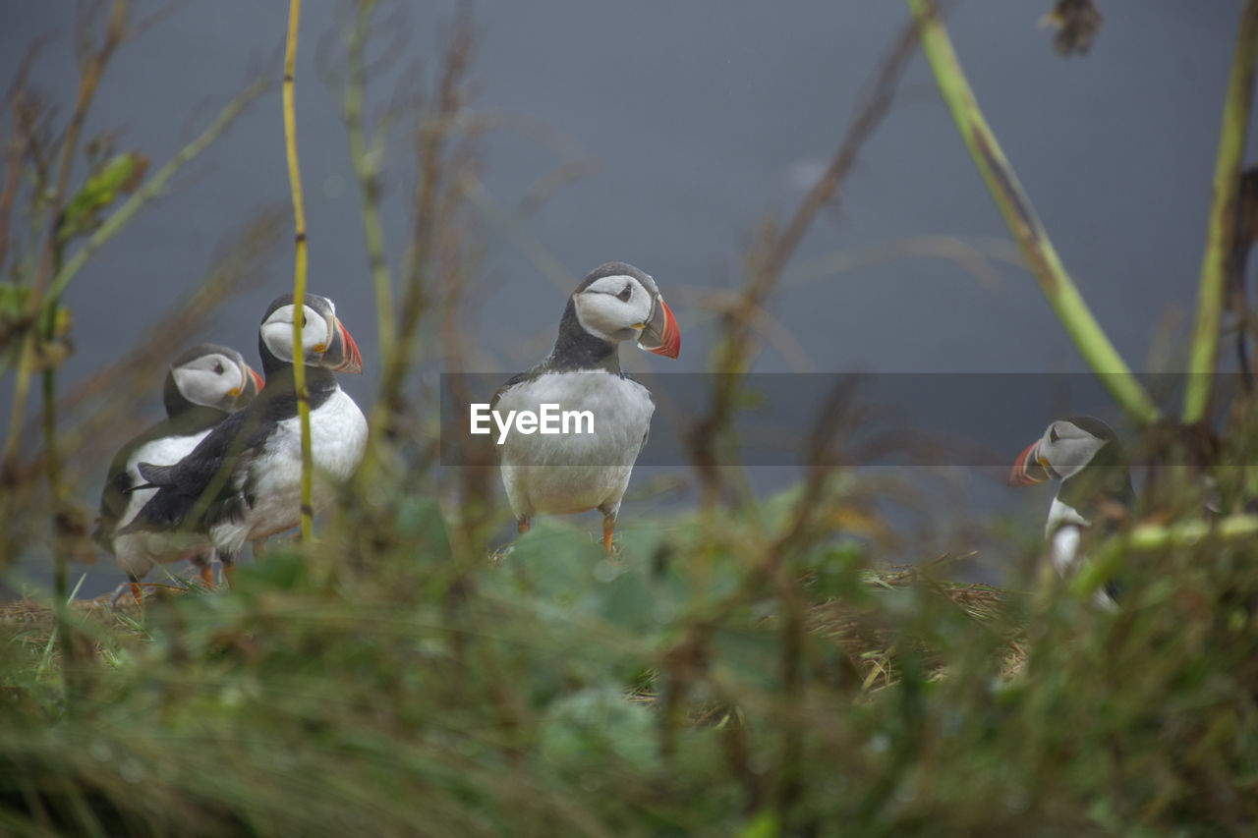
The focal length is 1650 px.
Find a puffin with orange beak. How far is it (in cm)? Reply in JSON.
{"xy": [589, 390], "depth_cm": 116.7}
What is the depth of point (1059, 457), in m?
1.223
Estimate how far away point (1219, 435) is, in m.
0.586
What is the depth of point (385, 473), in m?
0.565
